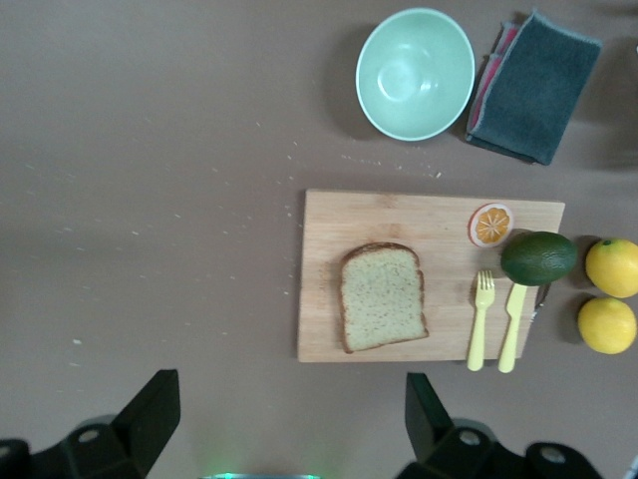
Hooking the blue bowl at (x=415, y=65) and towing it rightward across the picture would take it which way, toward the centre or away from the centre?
Away from the centre.
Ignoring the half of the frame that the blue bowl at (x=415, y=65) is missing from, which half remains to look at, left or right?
Right.
